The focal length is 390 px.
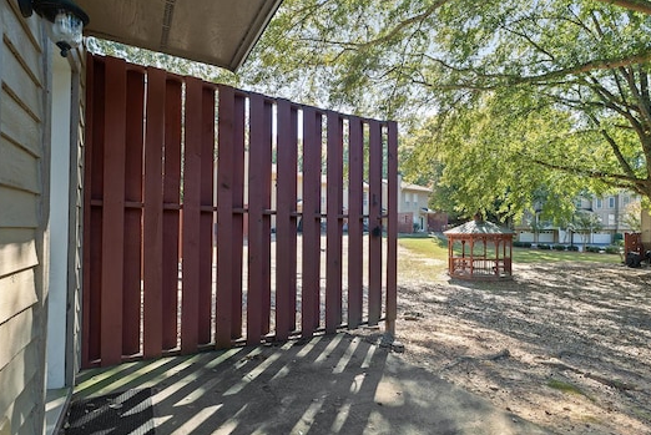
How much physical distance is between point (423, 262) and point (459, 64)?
815cm

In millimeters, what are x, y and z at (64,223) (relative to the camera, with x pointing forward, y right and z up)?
(2721, -1753, -47)

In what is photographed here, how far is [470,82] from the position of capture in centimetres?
735

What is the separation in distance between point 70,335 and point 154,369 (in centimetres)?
73

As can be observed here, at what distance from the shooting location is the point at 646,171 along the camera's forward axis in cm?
1190

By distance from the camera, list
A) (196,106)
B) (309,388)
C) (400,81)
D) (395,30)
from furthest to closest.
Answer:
(400,81), (395,30), (196,106), (309,388)

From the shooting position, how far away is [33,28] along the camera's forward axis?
71.6 inches

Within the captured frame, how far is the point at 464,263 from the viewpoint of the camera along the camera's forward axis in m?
10.9

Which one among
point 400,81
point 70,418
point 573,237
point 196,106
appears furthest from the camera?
point 573,237

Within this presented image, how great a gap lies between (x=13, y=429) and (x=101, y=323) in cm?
166

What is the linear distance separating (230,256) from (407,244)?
1813cm

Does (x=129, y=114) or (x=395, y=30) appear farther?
(x=395, y=30)

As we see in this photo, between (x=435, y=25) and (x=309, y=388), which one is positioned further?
(x=435, y=25)

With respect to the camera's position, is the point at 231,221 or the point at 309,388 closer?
the point at 309,388

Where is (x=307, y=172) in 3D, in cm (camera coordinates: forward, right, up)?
(403, -18, 46)

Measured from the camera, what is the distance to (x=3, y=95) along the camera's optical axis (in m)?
1.42

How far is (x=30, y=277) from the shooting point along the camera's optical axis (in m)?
1.79

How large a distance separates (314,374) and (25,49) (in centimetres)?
273

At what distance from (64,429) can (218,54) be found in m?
3.26

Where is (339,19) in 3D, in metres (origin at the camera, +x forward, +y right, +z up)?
(6.31, 0.25, 3.18)

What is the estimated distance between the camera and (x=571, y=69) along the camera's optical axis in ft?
21.6

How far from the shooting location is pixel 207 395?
2.75m

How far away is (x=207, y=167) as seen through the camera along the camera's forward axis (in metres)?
3.60
